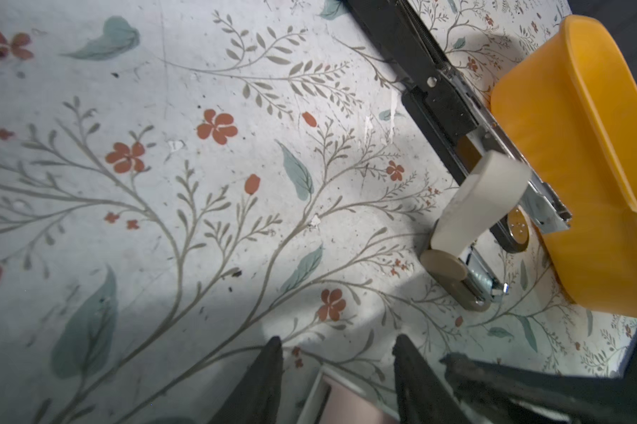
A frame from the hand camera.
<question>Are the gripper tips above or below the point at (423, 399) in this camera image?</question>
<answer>The gripper tips appear above the point at (423, 399) in the camera image.</answer>
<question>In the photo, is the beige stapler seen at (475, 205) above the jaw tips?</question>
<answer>Yes.</answer>
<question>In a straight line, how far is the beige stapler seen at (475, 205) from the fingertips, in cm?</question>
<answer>7.7 cm, roughly.</answer>
